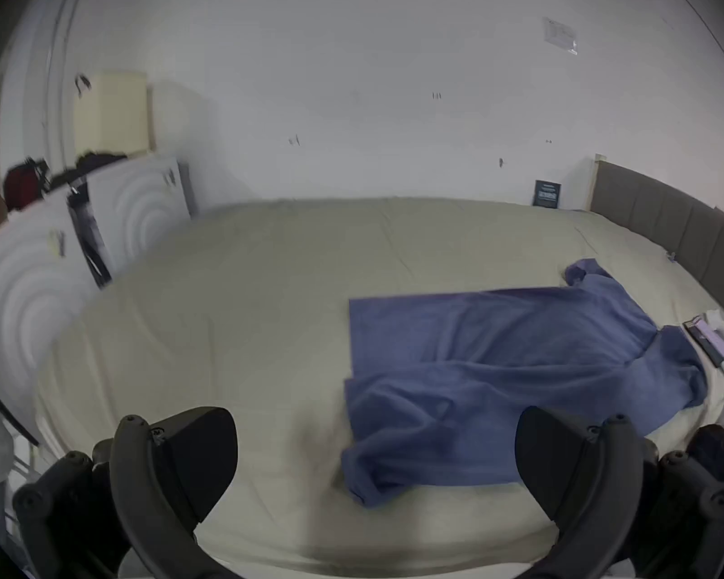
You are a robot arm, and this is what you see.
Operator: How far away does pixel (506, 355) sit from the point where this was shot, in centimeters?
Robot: Estimated at 31.8 cm.
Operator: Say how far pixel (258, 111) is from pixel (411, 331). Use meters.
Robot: Best guess: 1.198 m.
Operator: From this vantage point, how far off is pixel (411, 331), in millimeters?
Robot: Close to 378 mm.
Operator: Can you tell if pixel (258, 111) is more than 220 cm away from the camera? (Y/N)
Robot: N
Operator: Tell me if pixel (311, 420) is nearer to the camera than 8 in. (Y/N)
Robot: N
